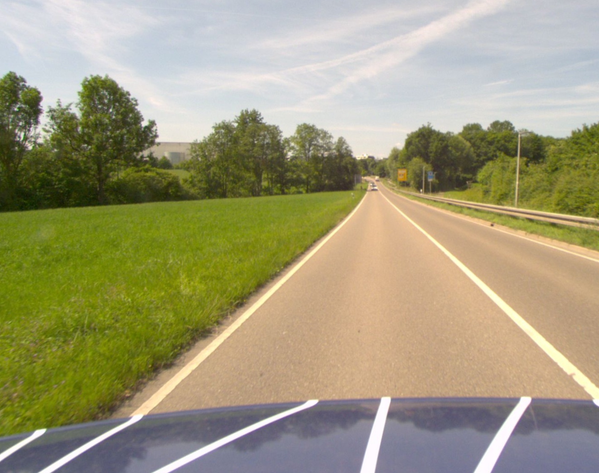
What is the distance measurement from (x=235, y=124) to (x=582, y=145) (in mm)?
69196

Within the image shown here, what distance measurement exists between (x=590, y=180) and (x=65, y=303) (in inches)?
791

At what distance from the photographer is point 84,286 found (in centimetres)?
809

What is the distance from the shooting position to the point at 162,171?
7033cm

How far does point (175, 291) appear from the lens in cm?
718

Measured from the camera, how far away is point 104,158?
5558cm

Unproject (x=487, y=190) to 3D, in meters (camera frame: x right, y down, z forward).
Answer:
(16.06, -3.81, 32.46)

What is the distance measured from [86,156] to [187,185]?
18831 mm

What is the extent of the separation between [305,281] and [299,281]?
10cm

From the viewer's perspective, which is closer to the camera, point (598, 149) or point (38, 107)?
point (598, 149)

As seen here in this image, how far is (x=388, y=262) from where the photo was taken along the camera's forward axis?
29.8 feet

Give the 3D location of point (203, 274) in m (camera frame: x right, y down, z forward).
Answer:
(-1.62, 0.65, 8.24)

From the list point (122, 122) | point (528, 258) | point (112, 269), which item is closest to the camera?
point (528, 258)

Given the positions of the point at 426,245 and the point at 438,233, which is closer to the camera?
the point at 426,245

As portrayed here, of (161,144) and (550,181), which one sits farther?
(161,144)

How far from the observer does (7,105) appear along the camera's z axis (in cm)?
5112

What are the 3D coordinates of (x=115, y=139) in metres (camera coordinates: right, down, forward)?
(-21.47, -12.12, 55.29)

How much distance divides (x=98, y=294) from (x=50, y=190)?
179 feet

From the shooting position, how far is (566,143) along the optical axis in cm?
2287

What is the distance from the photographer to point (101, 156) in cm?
5570

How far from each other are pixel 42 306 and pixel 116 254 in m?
5.31

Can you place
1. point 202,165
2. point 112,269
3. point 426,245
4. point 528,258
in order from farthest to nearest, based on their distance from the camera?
point 202,165, point 426,245, point 112,269, point 528,258

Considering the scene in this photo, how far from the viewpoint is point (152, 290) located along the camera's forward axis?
741 cm
